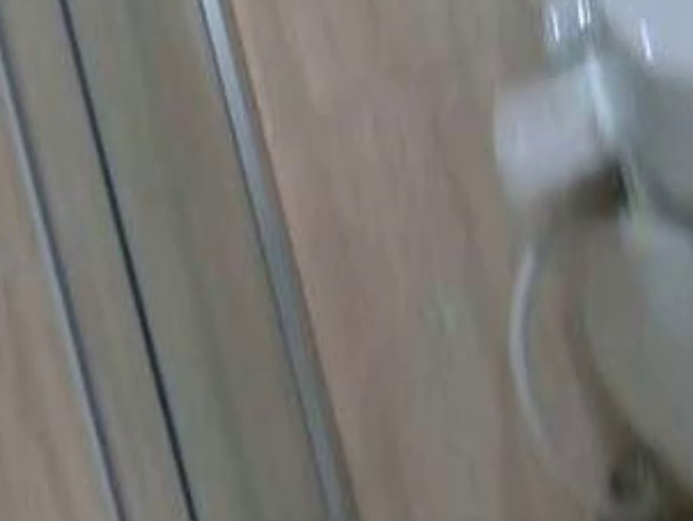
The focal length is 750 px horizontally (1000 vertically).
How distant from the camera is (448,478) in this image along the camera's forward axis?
38.73 inches

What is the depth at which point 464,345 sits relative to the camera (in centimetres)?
97.0

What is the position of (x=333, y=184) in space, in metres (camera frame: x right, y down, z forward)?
(-0.020, -0.075, 0.992)

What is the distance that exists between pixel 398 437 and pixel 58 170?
1.724 ft

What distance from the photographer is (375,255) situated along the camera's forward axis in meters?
0.987

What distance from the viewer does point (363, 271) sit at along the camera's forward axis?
3.253 feet

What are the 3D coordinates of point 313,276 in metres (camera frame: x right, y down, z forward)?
(-0.047, 0.016, 1.006)

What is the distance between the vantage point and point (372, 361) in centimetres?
99.5

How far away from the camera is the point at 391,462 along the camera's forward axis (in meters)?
0.998

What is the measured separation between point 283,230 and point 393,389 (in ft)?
0.701

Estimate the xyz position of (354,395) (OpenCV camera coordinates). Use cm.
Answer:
(0.8, 13.5, 100.3)

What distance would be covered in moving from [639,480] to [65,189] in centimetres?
69.9

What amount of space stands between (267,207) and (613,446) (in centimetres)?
47.7

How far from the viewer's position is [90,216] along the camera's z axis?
0.659 m

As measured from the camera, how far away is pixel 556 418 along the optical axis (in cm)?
94.2

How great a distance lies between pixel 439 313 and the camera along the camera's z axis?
974mm
